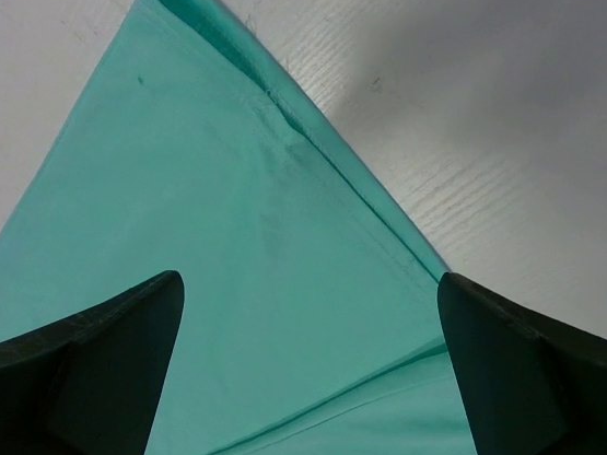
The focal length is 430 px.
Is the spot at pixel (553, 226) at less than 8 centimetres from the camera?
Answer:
no
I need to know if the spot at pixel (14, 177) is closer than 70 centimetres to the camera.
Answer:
yes
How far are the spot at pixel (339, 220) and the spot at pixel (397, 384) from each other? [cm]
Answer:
11.6 centimetres
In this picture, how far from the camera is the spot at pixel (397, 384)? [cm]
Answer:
26.6 centimetres
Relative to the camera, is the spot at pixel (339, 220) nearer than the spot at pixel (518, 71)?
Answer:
no
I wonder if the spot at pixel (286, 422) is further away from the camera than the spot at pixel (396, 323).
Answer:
yes
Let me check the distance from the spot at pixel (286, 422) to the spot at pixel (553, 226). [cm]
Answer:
23.4 centimetres
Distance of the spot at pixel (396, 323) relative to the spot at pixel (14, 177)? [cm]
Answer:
25.9 centimetres
